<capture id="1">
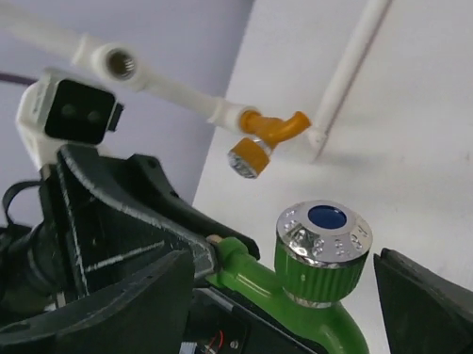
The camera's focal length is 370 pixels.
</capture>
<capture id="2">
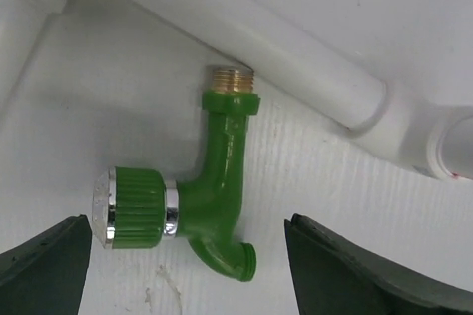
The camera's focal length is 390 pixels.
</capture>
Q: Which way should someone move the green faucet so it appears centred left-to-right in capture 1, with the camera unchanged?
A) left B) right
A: A)
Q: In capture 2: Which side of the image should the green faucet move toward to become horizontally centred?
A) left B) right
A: B)
